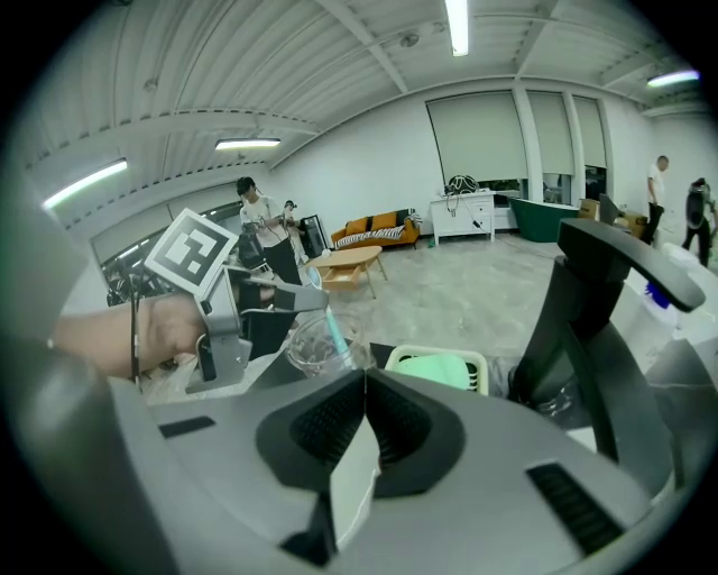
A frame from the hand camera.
1. Is the spot at 332,181 further away from the camera than the spot at 420,255? Reply YES or NO.
YES
2. depth of the spot at 457,247
Roughly is fine.
2.4 m
3. How far into the scene is the spot at 236,206, counting from the camera? Roughly is fine.
3.4 m
4. What's the camera's distance to the spot at 514,330? Roughly is fine.
0.9 m
